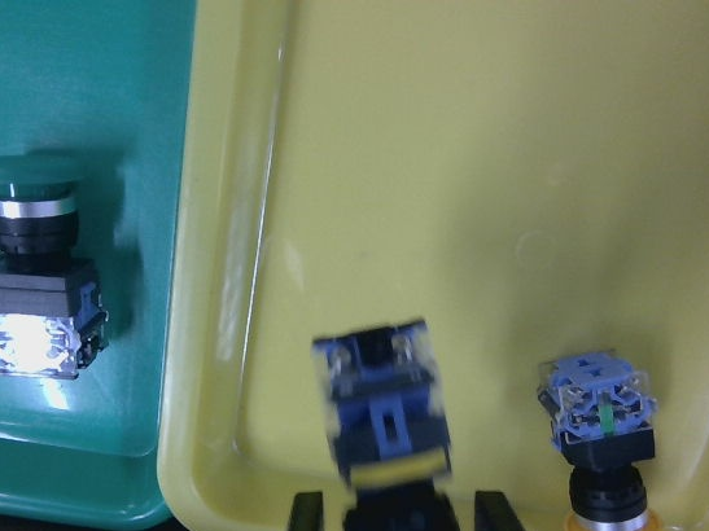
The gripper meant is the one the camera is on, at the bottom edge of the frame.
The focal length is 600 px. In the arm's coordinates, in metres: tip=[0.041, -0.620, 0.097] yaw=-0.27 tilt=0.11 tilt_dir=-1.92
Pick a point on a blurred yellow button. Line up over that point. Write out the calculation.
Blurred yellow button: pixel (383, 421)
Going straight down, the gripper lands at: (398, 527)
Offset right in the picture ≈ -0.004 m
Offset up in the picture ≈ 0.028 m
Picture right, in the arm's axes = (cos(yaw), sin(yaw)) = (cos(-0.27), sin(-0.27)) = (0.964, -0.267)
Picture up, in the arm's axes = (-sin(yaw), cos(yaw)) = (0.267, 0.964)
Move = offset right × picture right + offset up × picture up = -0.004 × (0.964, -0.267) + 0.028 × (0.267, 0.964) = (0.004, 0.028) m
Goal = tip + move = (0.041, -0.620) + (0.004, 0.028) = (0.045, -0.592) m
Distance to move = √(0.004² + 0.028²) = 0.028 m
Lined up before moving (within 0.02 m)? 0.028 ≥ 0.02, so no
